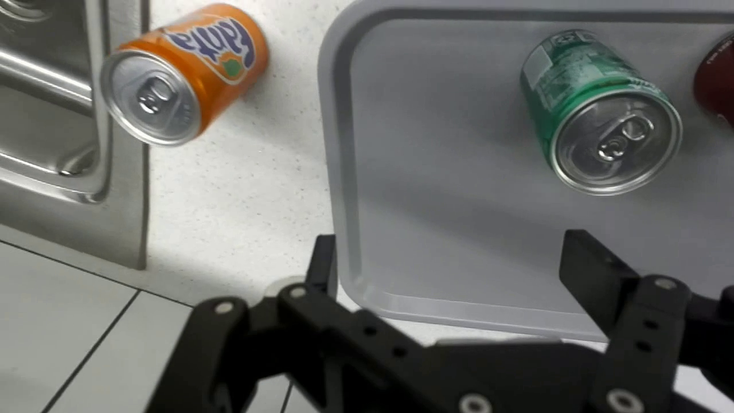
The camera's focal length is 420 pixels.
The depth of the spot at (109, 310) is 465 mm.
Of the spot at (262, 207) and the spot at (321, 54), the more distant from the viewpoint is the spot at (262, 207).
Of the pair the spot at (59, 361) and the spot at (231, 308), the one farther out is the spot at (59, 361).
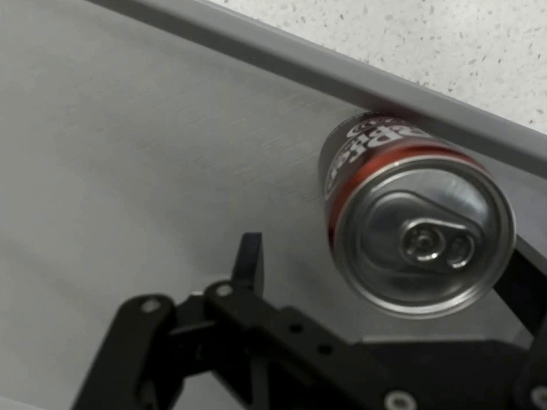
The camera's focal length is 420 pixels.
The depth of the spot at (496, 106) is 209 mm.
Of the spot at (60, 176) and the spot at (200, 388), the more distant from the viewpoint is the spot at (200, 388).
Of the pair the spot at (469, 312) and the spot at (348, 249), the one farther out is the spot at (469, 312).
